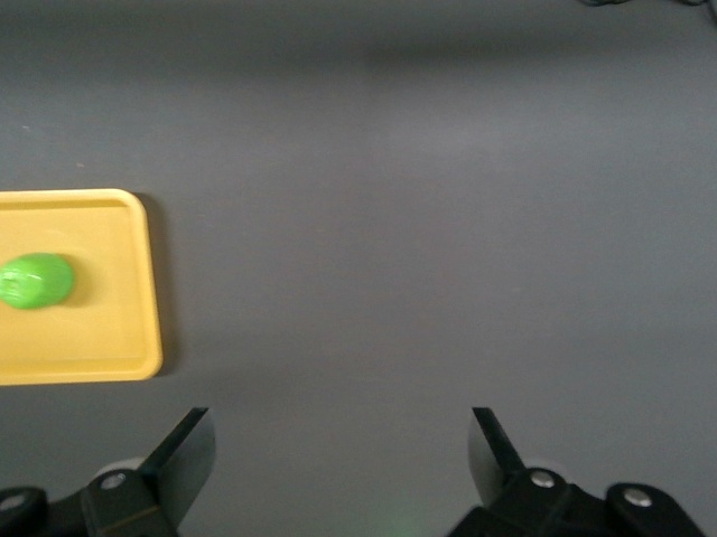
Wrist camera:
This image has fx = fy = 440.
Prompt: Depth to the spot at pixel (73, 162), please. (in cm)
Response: around 57.7 centimetres

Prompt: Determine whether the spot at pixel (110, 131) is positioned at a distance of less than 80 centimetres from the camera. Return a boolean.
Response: true

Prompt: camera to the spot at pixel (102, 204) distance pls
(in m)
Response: around 0.576 metres

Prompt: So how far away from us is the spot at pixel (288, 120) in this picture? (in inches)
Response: around 22.7 inches

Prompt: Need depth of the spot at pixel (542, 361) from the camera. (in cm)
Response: around 64.2 centimetres

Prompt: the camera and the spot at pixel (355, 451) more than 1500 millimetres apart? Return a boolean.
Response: false

